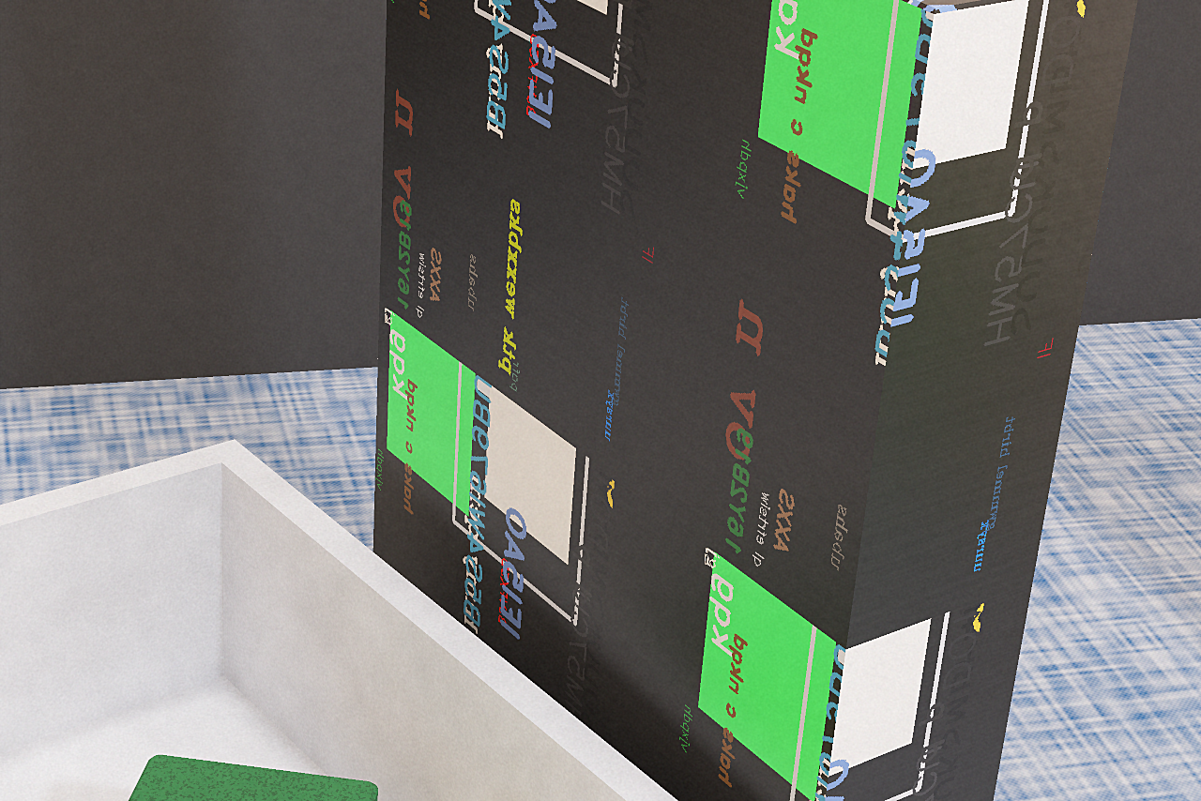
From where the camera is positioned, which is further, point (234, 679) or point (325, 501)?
point (325, 501)

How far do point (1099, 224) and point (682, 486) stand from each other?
46.2cm

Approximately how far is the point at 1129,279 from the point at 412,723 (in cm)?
45.7

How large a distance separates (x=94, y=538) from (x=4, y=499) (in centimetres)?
14.9

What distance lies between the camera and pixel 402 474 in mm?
617

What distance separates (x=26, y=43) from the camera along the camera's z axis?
776 mm

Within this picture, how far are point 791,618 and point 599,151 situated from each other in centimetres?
11.1

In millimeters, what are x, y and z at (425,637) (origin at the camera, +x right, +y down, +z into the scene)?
(-44, 59, 575)

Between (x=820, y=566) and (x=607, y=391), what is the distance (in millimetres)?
77

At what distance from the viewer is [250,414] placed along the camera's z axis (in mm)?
829

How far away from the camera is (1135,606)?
2.467ft

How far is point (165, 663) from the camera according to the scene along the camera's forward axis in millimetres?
662

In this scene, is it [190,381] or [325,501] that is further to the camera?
[190,381]

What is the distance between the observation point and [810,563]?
476 mm

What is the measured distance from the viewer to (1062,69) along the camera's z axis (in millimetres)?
437

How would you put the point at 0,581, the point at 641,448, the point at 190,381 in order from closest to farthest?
the point at 641,448
the point at 0,581
the point at 190,381

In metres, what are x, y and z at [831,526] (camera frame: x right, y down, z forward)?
(0.047, 0.026, 0.468)

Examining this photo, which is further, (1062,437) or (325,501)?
(1062,437)

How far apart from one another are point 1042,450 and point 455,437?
6.57 inches

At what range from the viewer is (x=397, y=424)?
0.613 m

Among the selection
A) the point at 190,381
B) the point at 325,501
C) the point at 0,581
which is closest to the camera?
the point at 0,581

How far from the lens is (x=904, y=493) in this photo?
1.518 ft

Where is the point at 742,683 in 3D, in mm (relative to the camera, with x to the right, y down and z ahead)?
(31, 62, 506)
